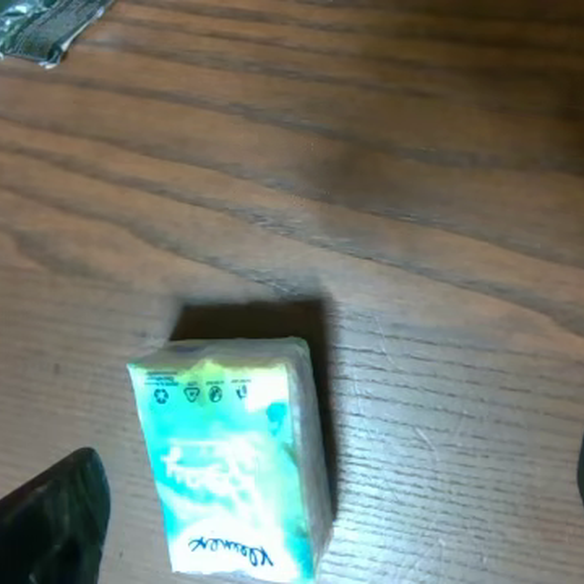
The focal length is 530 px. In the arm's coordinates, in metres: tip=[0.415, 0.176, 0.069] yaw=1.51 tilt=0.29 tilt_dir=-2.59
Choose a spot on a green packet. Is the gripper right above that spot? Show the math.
Green packet: at (226, 398)
Going straight down, the gripper lands at: (369, 355)
Error right in the image ≈ -0.037 m
Error up in the image ≈ -0.006 m
Image right, in the arm's axes = (cos(yaw), sin(yaw)) = (cos(1.51), sin(1.51)) = (0.061, 0.998)
Image up, in the arm's axes = (-sin(yaw), cos(yaw)) = (-0.998, 0.061)
Move = error right · image right + error up · image up = -0.037 · (0.061, 0.998) + (-0.006) · (-0.998, 0.061) = (0.004, -0.037) m
New position = tip + move = (0.415, 0.176) + (0.004, -0.037) = (0.419, 0.139) m
Distance to move = √(0.004² + (-0.037)²) = 0.037 m
Lined up (within 0.02 m)? 0.037 ≥ 0.02, so no
